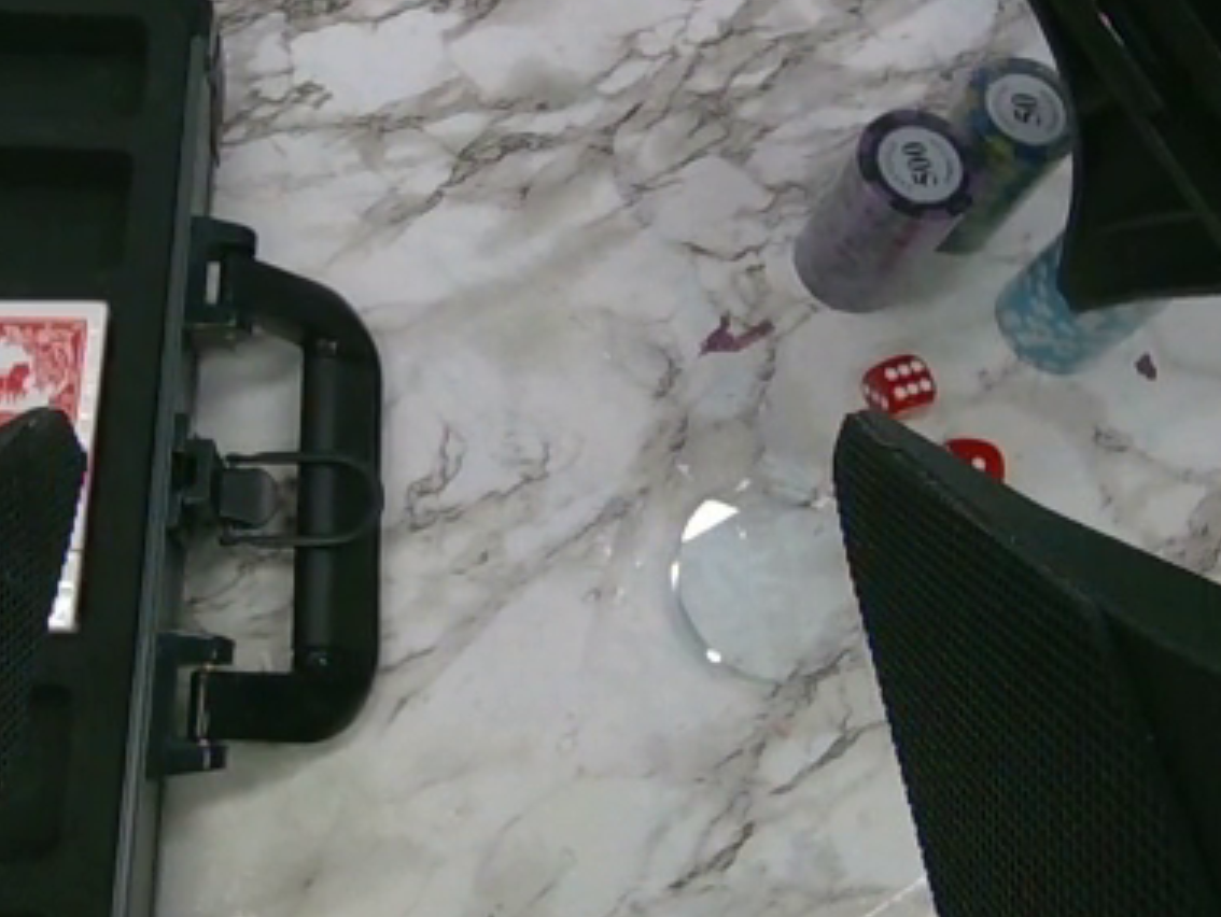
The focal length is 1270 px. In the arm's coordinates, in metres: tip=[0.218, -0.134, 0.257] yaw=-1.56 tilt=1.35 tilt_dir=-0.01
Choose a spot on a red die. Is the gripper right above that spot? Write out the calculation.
Red die: pixel (899, 385)
Where the gripper would land: (413, 732)
Gap right in the picture ≈ 0.154 m
Gap up in the picture ≈ 0.105 m
Picture right, in the arm's axes = (cos(yaw), sin(yaw)) = (cos(-1.56), sin(-1.56)) = (0.011, -1.000)
Picture up, in the arm's axes = (-sin(yaw), cos(yaw)) = (1.000, 0.011)
Move = gap right * picture right + gap up * picture up = 0.154 * (0.011, -1.000) + 0.105 * (1.000, 0.011) = (0.107, -0.153) m
New position = tip + move = (0.218, -0.134) + (0.107, -0.153) = (0.325, -0.287) m
Distance to move = sqrt(0.107^2 + (-0.153)^2) = 0.187 m
Lined up (within 0.02 m)? 0.187 >= 0.02, so no
